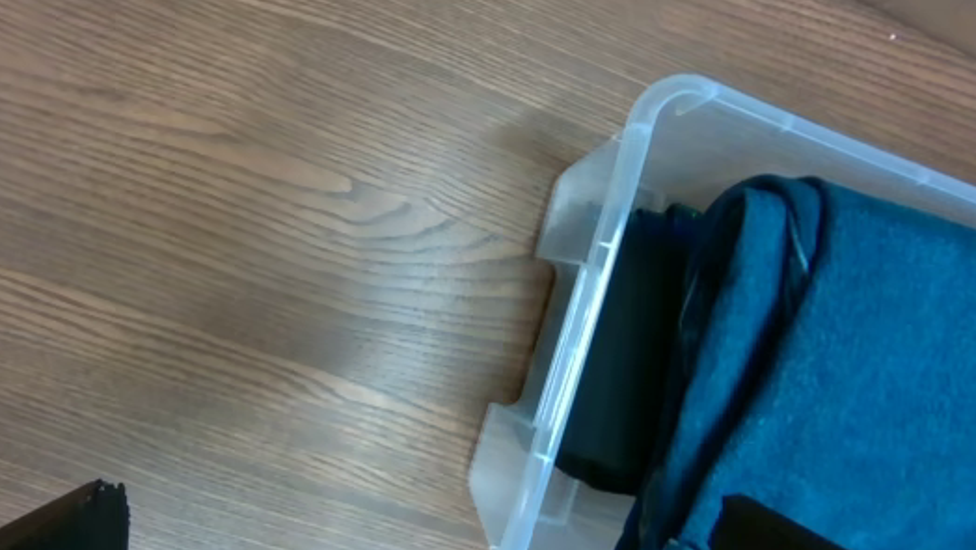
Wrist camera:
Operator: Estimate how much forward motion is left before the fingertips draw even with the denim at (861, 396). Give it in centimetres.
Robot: 17.0
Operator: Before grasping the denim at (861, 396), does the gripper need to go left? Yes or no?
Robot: no
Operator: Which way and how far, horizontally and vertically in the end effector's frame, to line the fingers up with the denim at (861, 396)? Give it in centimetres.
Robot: right: 21.4, down: 9.4
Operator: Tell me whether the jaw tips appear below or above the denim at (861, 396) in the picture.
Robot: below
